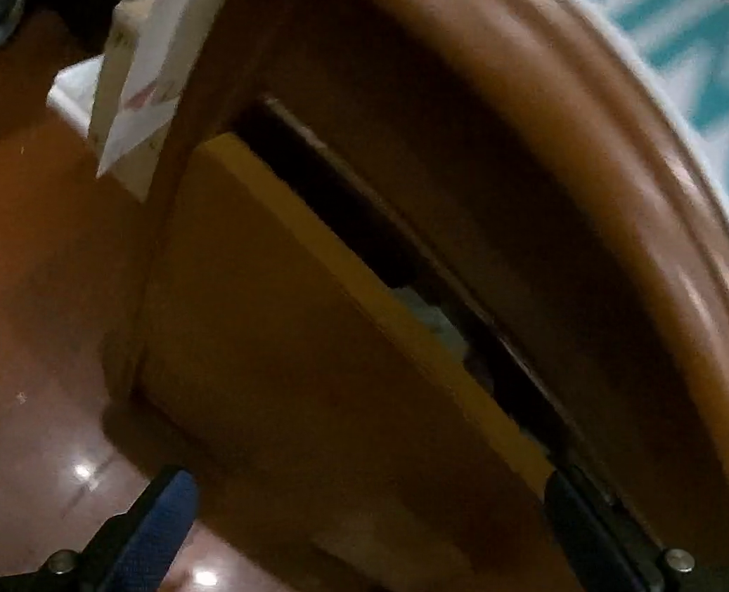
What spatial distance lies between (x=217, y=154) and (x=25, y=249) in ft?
1.524

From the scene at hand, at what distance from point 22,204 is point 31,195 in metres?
0.019

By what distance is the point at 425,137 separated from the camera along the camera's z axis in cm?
14.2

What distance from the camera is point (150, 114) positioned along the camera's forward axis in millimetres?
257

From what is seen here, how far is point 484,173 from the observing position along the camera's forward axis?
0.451 feet

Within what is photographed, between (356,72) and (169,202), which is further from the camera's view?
(169,202)

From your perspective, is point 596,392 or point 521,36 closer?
point 521,36

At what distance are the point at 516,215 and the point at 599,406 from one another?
0.304 ft

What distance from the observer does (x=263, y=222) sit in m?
0.165

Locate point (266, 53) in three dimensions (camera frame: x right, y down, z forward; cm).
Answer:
(-3.9, -9.8, 15.1)

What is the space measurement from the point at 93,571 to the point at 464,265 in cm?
15.5

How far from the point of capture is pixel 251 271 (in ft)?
0.619

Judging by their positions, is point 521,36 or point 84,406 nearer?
point 521,36

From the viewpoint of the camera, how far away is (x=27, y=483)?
0.326 m

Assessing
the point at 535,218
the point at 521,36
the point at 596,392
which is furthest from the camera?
the point at 596,392

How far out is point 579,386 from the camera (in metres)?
0.164

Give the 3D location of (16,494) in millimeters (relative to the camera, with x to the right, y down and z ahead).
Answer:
(-374, 196, 312)

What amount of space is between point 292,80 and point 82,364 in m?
0.432

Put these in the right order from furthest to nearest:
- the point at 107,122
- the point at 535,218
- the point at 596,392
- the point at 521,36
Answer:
the point at 107,122 → the point at 596,392 → the point at 535,218 → the point at 521,36

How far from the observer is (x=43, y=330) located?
0.409 m

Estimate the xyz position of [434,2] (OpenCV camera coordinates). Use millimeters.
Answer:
(18, -79, 95)

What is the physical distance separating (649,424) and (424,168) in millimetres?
141

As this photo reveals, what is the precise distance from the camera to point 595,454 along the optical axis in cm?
18.4
